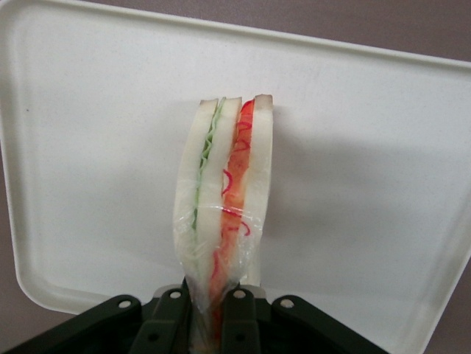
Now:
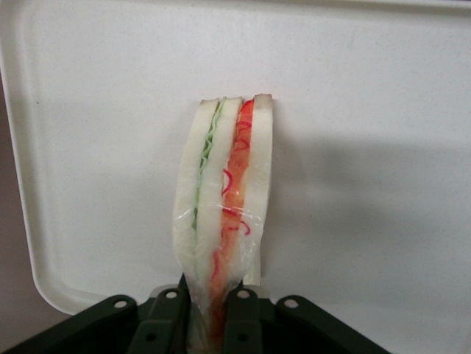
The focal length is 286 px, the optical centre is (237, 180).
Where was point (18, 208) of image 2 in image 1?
[3, 208]
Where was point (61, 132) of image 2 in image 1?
[50, 138]
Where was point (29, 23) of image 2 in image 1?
[23, 36]
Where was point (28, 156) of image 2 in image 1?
[16, 160]
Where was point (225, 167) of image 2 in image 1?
moved
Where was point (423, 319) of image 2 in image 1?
[371, 309]
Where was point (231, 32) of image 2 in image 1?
[214, 58]
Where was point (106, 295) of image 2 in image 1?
[88, 291]
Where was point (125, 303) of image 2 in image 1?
on the gripper
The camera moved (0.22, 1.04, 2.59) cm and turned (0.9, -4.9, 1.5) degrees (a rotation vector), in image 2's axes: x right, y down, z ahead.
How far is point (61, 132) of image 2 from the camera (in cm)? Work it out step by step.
In image 1: (50, 138)
Lens distortion: small
Corrected for the turn = (50, 138) rotated by (-0.9, 4.9, -1.5) degrees = (83, 149)
Parallax in x = 83 - 61 = 22 px
Pixels from centre = 83 - 237 = -154 px
Depth = (focal length * move right - pixels from centre * move ahead) / parallax = (286 * 0.22 - (-154) * 2.59) / 22 = (62.92 - (-398.86)) / 22 = 461.78 / 22 = 21.0 cm
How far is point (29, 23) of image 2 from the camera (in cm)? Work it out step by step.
In image 1: (23, 36)
Lens distortion: small
Corrected for the turn = (23, 36) rotated by (-0.9, 4.9, -1.5) degrees = (57, 55)
Parallax in y = 55 - 23 = 32 px
Pixels from centre = 55 - 180 = -125 px
Depth = (focal length * move down - pixels from centre * move ahead) / parallax = (286 * 1.04 - (-125) * 2.59) / 32 = (297.44 - (-323.75)) / 32 = 621.19 / 32 = 19.4 cm
